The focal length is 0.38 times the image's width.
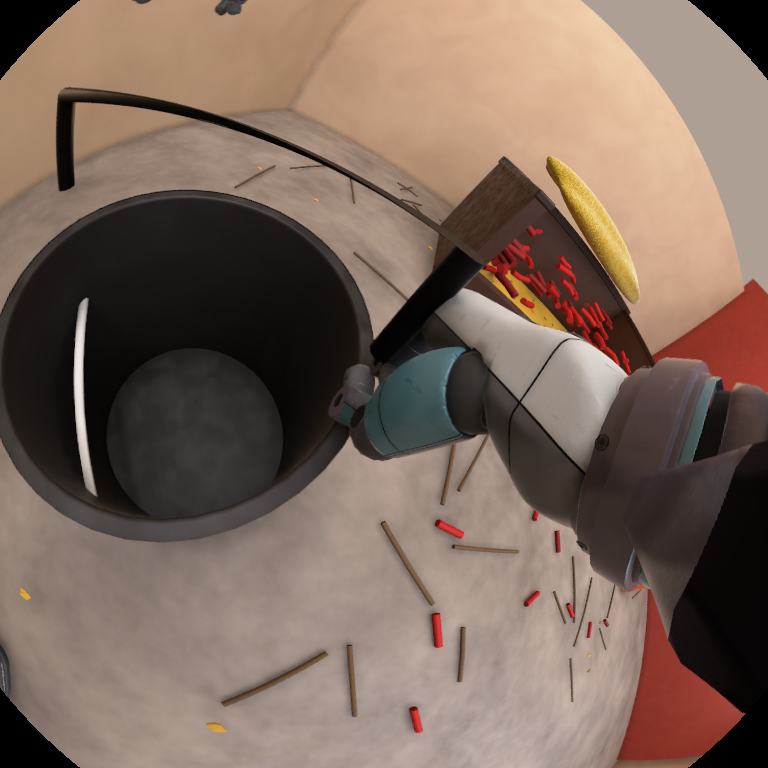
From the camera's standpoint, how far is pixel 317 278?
290 millimetres

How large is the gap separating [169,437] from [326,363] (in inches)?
11.35

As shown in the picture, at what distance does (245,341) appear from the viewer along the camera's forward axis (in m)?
0.432

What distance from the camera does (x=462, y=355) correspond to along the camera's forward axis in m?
0.104

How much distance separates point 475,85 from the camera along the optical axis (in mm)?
1057

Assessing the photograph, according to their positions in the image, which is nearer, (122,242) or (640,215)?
(122,242)

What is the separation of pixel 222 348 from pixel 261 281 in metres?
0.188

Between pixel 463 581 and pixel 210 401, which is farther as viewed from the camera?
pixel 463 581

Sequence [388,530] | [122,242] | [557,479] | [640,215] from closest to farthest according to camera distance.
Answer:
[557,479] → [122,242] → [388,530] → [640,215]

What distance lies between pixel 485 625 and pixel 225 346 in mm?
805

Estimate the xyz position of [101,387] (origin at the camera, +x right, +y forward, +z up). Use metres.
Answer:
(-0.395, 0.279, -0.005)

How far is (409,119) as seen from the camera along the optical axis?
52.50 inches

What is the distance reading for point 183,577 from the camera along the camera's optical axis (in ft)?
0.940

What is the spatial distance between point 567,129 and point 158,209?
2.165 metres

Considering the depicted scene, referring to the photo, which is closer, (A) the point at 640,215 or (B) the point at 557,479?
(B) the point at 557,479

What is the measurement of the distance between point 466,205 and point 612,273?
2.962 ft

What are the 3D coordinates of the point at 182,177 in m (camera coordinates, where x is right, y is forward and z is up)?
(-0.621, 0.600, 0.636)

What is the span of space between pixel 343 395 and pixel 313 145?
5.382 feet

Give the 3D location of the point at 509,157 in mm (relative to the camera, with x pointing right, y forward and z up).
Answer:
(804, 1380, 1452)

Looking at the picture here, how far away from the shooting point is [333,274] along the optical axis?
272 mm

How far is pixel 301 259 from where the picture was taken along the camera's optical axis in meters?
0.290

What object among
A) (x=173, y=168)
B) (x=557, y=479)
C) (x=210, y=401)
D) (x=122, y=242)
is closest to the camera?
(x=557, y=479)

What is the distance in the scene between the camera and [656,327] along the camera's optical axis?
6.219ft
